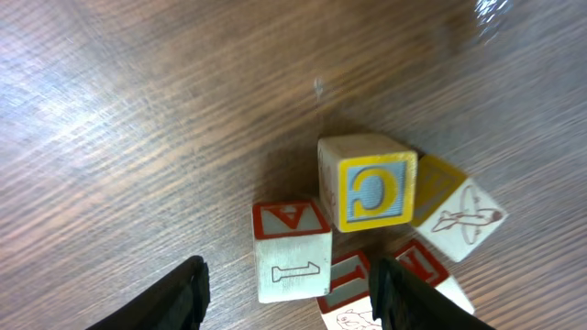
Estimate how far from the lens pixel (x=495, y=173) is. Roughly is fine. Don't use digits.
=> Fifteen centimetres
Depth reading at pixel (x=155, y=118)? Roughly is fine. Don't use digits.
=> Twelve centimetres
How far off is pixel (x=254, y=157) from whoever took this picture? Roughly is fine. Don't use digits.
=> Thirteen centimetres
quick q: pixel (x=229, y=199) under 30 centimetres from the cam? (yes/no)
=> Yes
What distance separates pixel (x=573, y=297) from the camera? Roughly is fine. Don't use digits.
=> Nineteen centimetres
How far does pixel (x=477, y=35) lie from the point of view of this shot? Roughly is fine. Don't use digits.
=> Twelve centimetres
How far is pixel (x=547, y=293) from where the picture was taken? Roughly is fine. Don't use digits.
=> Nineteen centimetres
